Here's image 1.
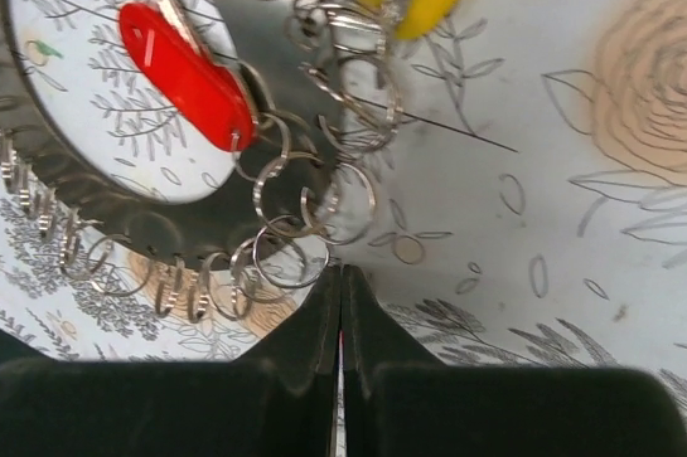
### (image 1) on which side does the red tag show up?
left

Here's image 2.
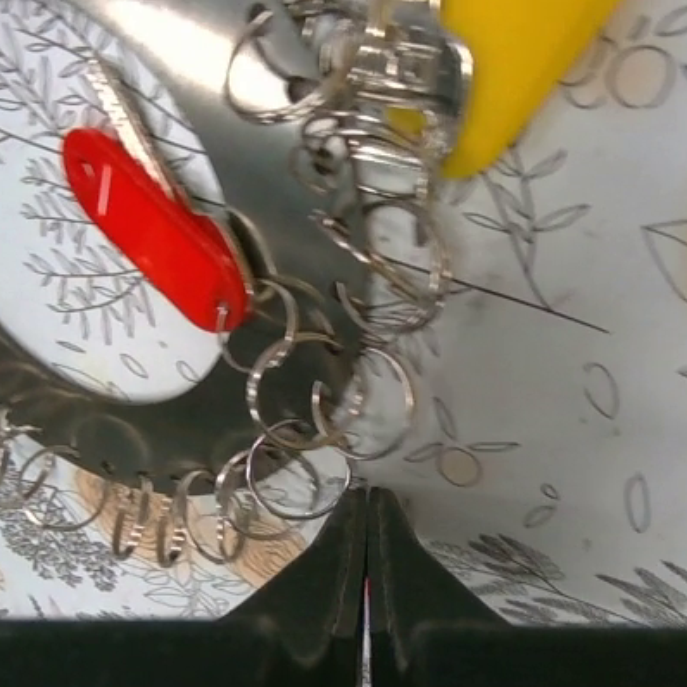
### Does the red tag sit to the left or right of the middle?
left

